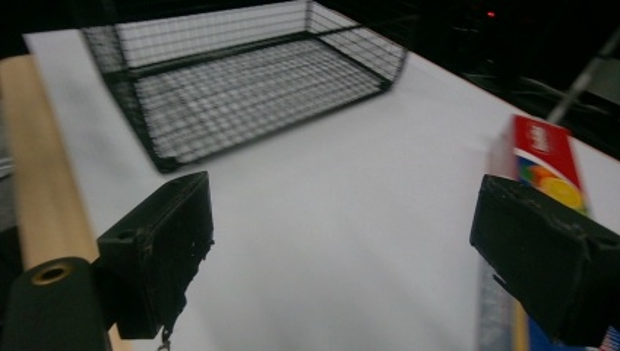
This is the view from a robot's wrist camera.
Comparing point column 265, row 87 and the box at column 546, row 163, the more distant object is point column 265, row 87.
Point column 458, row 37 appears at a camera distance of 166.3 centimetres.
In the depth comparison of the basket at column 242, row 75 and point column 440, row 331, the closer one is point column 440, row 331.
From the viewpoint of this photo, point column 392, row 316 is 21.9 centimetres away.
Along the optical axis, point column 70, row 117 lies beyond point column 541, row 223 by 26.4 centimetres.
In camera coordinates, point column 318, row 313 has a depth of 21.5 centimetres.
